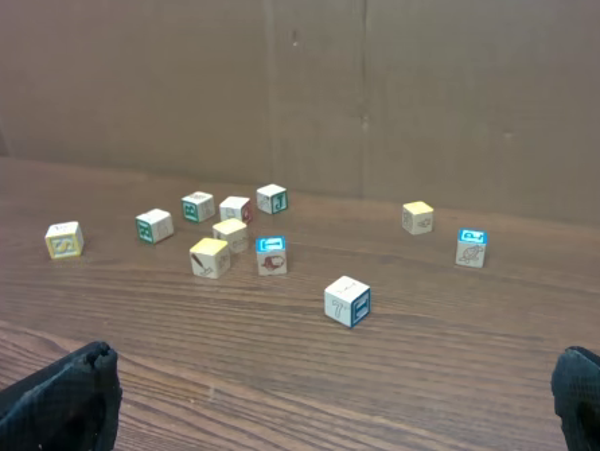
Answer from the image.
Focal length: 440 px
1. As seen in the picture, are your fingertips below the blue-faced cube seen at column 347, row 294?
Yes
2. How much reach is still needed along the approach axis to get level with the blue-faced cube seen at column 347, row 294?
Approx. 25.0 centimetres
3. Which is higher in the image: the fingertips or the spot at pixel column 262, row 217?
The spot at pixel column 262, row 217
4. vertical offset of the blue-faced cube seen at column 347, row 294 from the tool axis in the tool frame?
16.1 centimetres down
